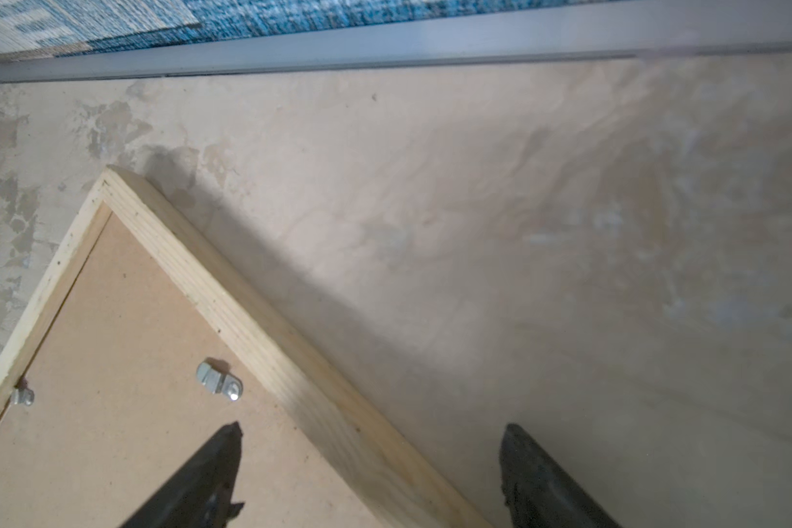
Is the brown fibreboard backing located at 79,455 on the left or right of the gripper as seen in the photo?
left

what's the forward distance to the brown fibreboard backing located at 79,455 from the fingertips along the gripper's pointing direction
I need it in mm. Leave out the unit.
51

